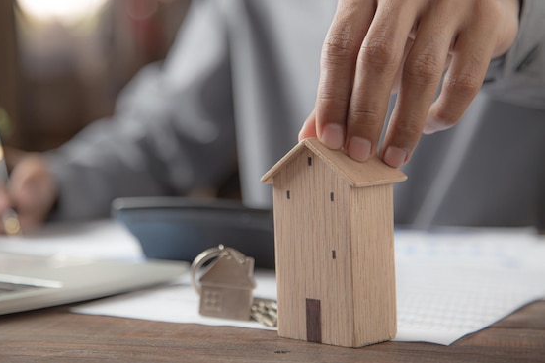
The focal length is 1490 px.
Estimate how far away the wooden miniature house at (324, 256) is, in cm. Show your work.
Endpoints: (316, 139), (316, 343)
Physical size ≈ 9.8 cm
Size in pixels = 343 - 139 = 204 px
Depth = focal length * physical size / size in pixels = 1490 * 9.8 / 204 = 71.6 cm
